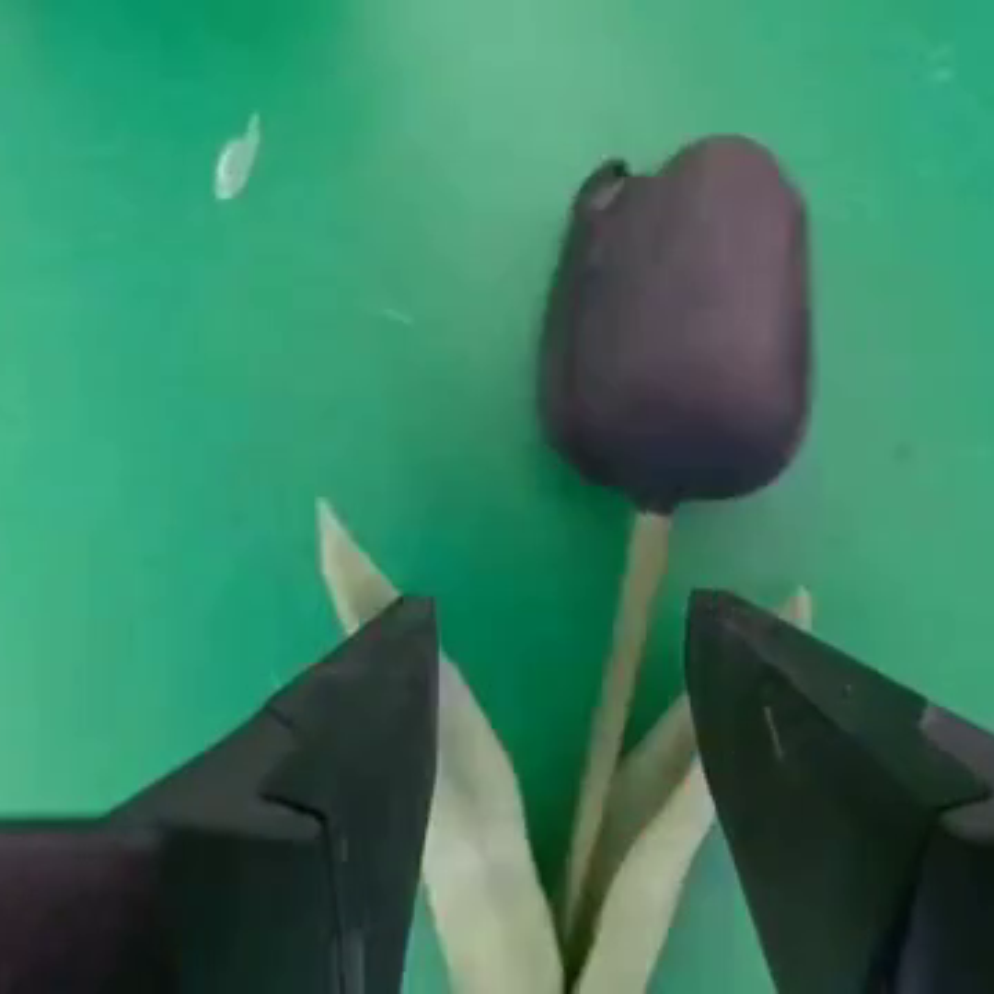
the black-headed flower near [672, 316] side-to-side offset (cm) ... right 1.4
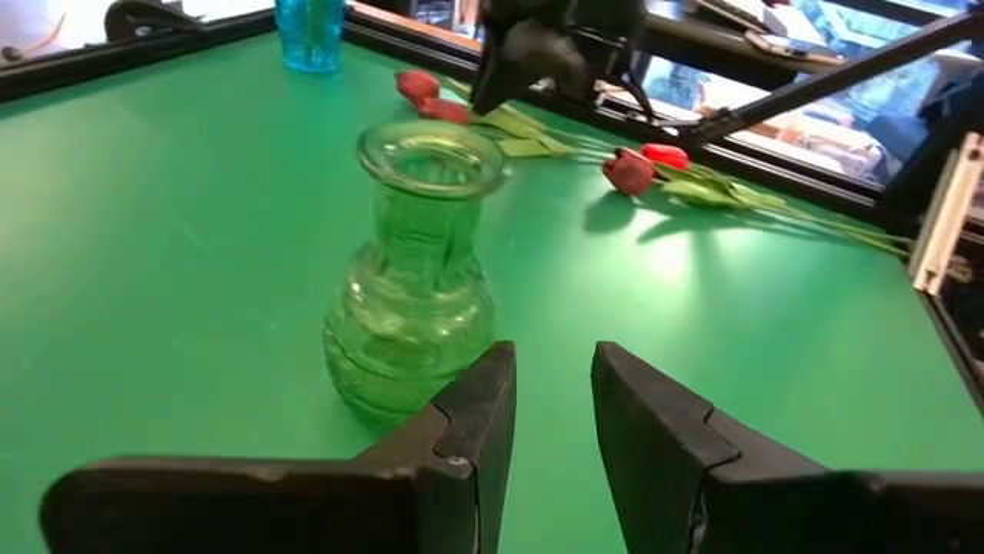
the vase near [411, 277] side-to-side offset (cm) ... left 4.1
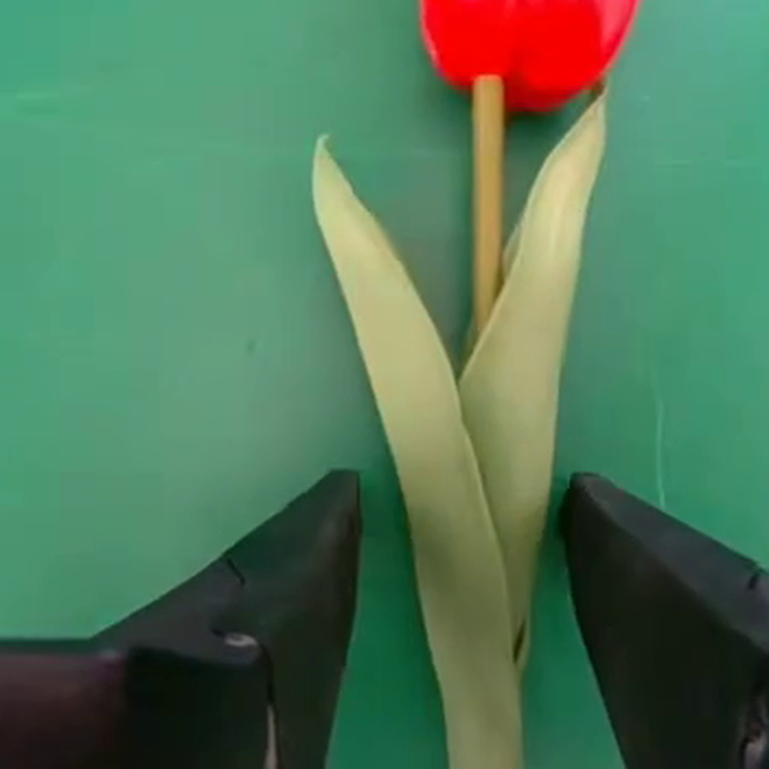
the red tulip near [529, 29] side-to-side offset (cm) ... right 1.0
